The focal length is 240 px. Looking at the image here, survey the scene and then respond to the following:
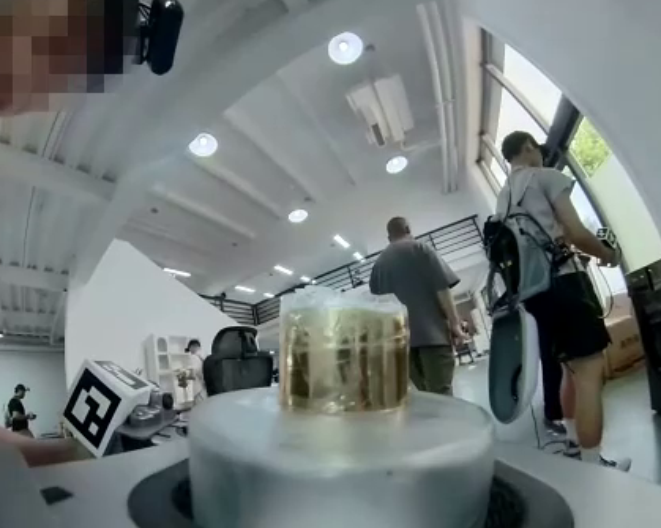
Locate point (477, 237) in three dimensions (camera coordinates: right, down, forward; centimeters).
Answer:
(413.8, -90.1, 617.8)

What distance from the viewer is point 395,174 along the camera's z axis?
6935 millimetres

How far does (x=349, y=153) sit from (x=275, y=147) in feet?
6.158

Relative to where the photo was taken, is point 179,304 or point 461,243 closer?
point 179,304

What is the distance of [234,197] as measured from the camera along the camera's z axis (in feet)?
21.653

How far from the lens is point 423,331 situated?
1283 millimetres

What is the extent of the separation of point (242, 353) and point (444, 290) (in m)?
1.243

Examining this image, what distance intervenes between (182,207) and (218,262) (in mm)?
3118

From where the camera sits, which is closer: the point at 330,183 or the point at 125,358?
the point at 125,358

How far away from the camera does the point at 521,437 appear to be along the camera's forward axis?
1064 mm

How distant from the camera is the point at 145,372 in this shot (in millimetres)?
2997

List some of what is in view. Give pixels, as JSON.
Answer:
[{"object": "bottle", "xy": [338, 465]}]

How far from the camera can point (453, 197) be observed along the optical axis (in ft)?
22.244

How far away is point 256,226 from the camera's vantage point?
8.041m

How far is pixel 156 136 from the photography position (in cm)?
140.1

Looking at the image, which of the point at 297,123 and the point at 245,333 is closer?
the point at 245,333

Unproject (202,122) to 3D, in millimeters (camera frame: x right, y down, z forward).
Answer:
(-790, -921, 1344)

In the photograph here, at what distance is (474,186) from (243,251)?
760.7 cm
